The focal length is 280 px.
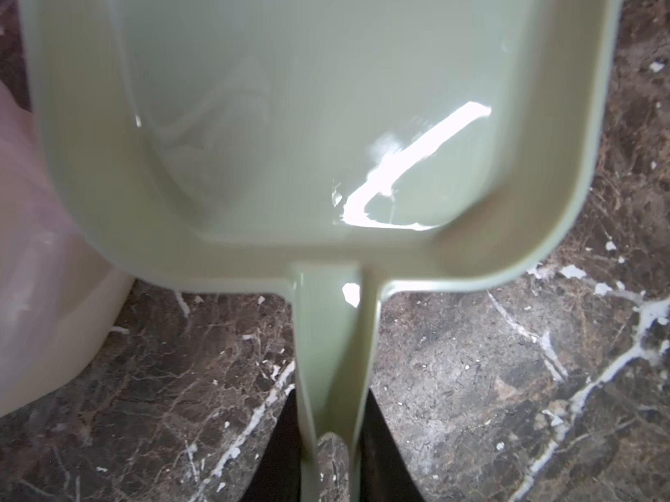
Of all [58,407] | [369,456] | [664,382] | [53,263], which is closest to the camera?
[369,456]

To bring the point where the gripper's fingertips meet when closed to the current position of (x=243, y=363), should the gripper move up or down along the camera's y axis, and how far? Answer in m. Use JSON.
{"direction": "down", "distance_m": 0.034}

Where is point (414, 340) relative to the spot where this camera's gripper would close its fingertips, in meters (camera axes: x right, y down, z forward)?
(0.059, 0.012, 0.110)

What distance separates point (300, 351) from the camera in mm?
70

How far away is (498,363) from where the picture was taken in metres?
0.199

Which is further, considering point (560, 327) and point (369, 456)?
point (560, 327)

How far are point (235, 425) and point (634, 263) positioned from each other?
0.986 feet

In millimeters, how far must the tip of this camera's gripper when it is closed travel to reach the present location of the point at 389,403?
131

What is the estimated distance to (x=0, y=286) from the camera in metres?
0.112

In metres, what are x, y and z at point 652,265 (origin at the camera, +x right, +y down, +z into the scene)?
(0.207, 0.009, 0.187)

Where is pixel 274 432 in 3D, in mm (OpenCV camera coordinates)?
(-14, 40, 67)

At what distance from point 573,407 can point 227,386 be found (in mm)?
245

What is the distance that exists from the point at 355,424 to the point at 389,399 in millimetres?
150

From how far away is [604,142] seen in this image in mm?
191

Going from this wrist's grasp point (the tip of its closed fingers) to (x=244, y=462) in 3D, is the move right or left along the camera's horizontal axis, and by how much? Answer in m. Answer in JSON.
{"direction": "left", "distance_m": 0.067}

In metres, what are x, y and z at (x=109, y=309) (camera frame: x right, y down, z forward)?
(-0.174, 0.042, 0.215)

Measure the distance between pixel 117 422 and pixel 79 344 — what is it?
7.7cm

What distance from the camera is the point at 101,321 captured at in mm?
213

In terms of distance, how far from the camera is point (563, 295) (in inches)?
7.63

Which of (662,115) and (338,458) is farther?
(662,115)

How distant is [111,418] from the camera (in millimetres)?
235

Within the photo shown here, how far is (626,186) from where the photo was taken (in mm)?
189

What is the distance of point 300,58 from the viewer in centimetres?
6.4

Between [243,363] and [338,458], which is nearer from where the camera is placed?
[338,458]

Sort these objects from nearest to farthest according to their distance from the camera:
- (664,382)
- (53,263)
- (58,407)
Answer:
(53,263)
(664,382)
(58,407)

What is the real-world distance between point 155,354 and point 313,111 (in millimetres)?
242

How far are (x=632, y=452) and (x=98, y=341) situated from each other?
0.387m
